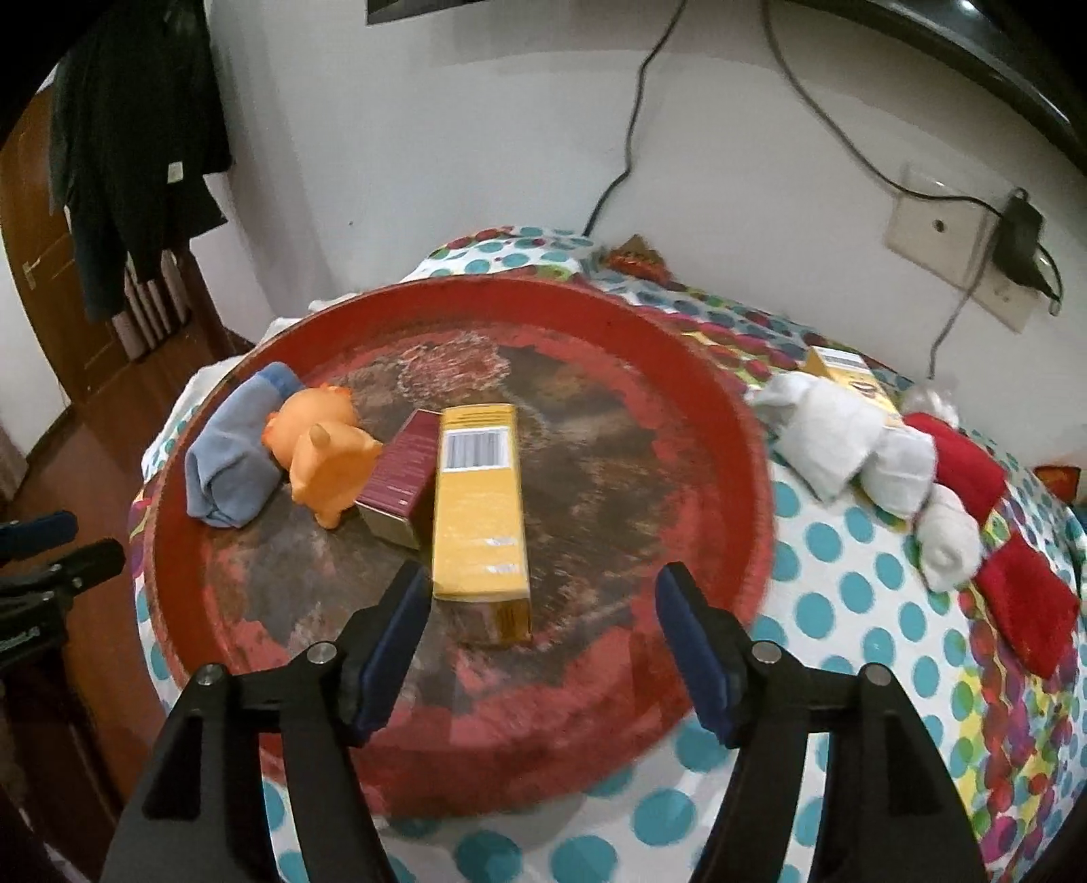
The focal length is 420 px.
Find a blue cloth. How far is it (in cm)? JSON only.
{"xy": [232, 473], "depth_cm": 17.2}
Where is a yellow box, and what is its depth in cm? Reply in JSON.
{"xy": [481, 562], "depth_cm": 12.8}
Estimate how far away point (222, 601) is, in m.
0.16
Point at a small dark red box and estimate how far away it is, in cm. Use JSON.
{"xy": [394, 504], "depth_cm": 16.8}
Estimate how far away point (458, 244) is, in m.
0.39
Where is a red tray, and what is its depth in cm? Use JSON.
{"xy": [643, 461], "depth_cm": 22.4}
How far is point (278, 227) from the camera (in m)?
0.70
